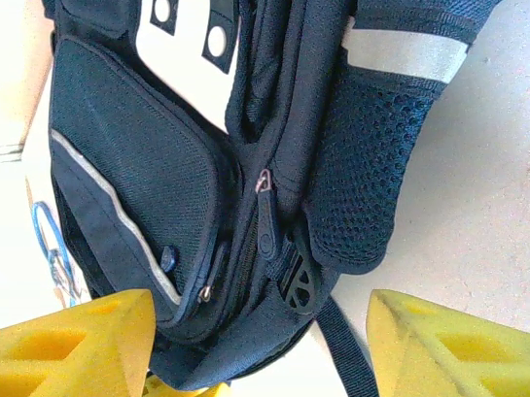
Prompt: Left of the end effector or right of it, where's the black strap @ (356, 372)?
[A] left [B] right
Response: B

Prompt: camera view, up or down, to get the fingers pointed at the black strap @ (356, 372)
[A] down [B] up
Response: A

